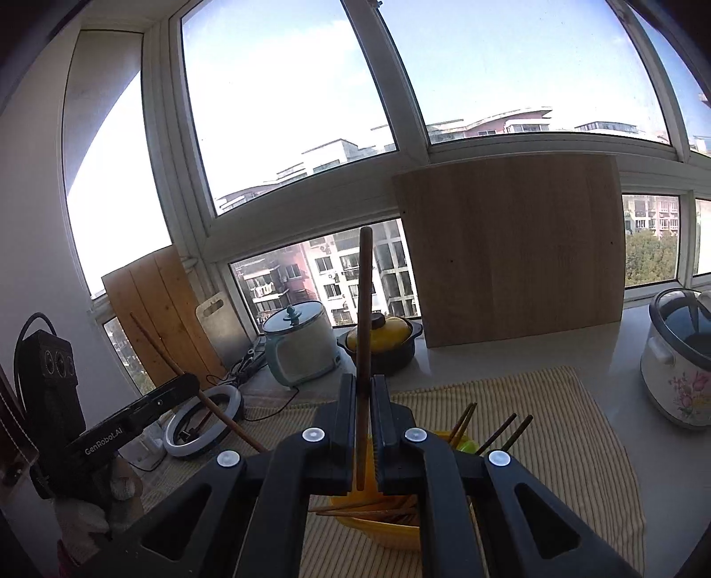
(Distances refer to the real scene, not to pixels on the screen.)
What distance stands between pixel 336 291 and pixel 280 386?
317 millimetres

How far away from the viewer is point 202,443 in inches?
17.85

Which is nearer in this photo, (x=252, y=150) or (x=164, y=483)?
(x=164, y=483)

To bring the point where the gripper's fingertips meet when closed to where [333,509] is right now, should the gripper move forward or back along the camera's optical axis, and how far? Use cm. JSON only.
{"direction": "forward", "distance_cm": 6.7}

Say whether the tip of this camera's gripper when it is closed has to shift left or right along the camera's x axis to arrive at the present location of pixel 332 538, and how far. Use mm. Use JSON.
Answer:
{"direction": "left", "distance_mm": 35}

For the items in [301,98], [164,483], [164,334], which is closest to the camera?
[164,483]

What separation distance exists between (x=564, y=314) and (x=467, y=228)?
321 millimetres

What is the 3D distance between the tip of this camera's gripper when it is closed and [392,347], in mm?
449

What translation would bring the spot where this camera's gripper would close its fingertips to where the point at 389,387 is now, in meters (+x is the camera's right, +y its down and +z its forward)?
(0.068, 0.132, 0.445)

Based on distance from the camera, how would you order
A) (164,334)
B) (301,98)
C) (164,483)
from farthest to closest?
(164,334)
(301,98)
(164,483)

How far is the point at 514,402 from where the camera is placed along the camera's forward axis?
409 millimetres

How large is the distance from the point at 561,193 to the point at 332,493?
2.115 feet

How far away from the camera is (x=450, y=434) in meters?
0.249

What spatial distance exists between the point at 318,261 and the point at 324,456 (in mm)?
736

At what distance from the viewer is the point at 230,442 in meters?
0.503

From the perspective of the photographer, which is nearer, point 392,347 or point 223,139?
point 392,347

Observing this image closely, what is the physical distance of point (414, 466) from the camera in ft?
0.230

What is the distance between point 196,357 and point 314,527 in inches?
24.22

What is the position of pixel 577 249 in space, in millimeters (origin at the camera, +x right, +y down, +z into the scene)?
(495, -134, 456)

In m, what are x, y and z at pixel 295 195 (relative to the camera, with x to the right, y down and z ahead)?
(-0.158, -0.289, 0.641)

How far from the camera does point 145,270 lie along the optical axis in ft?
1.916

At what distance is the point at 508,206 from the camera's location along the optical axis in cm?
48.1

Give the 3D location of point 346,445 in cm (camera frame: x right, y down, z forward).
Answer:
(-0.3, 4.1, 7.6)

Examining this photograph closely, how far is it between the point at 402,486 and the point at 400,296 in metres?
0.702

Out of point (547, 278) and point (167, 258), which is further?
point (167, 258)

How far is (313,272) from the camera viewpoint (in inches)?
31.51

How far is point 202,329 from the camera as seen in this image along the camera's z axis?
75.2 centimetres
